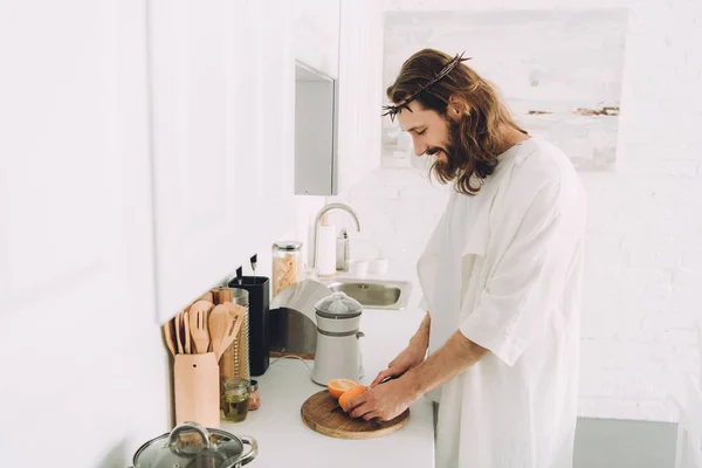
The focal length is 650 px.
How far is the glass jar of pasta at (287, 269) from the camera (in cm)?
225.8
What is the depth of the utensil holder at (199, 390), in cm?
126.0
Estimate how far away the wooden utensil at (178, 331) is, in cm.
126.0
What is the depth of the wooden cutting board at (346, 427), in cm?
141.7
